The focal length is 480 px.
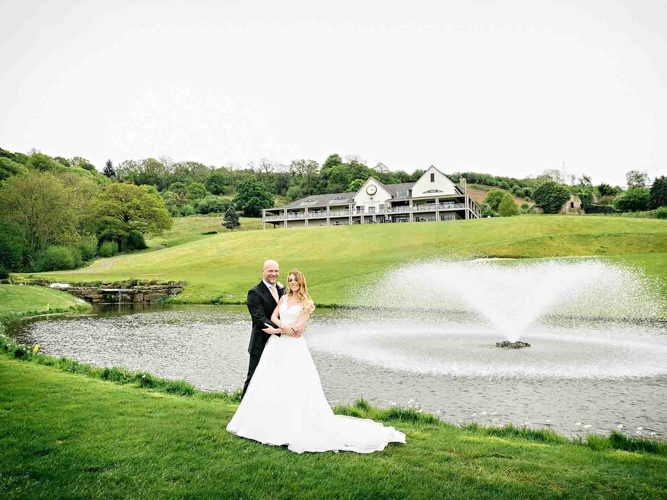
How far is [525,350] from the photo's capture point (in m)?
18.9

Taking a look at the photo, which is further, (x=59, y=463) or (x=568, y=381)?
(x=568, y=381)

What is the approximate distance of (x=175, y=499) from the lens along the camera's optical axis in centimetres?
596

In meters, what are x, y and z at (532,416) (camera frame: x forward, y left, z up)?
(10.82, -4.58, -3.83)

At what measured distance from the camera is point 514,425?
10217mm

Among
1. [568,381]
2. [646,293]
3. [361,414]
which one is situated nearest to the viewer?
[361,414]

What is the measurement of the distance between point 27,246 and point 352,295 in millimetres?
51367

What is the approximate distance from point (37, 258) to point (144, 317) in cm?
4248

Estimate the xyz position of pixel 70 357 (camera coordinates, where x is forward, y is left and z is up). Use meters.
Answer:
(17.99, 9.72, -4.00)

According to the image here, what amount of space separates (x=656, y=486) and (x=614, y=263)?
1497 inches

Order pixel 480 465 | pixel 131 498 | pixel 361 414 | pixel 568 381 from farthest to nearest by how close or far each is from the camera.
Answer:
pixel 568 381, pixel 361 414, pixel 480 465, pixel 131 498

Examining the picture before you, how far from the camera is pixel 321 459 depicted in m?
7.42

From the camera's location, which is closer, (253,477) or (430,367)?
(253,477)

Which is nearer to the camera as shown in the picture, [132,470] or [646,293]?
[132,470]

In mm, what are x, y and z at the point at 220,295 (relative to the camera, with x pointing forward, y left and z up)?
(42668, 9994, -4025)

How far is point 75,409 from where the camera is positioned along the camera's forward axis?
9.67 meters

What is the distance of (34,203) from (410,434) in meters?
72.8

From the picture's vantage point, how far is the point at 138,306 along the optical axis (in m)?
41.4

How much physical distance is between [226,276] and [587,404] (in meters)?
44.8

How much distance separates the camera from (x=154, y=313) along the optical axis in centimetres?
3508

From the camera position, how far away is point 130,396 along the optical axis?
11209 mm

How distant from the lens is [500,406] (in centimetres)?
1153

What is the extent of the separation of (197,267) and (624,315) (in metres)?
52.3
